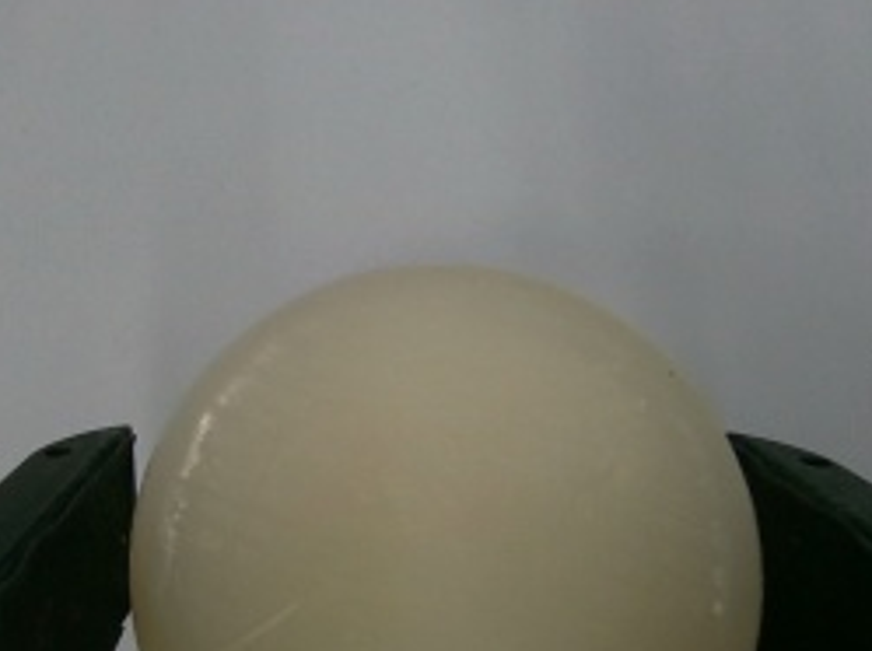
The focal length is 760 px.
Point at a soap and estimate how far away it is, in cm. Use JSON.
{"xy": [446, 540], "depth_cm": 7.2}
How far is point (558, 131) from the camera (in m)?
0.114
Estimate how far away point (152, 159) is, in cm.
11.9
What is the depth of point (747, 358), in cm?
10.9
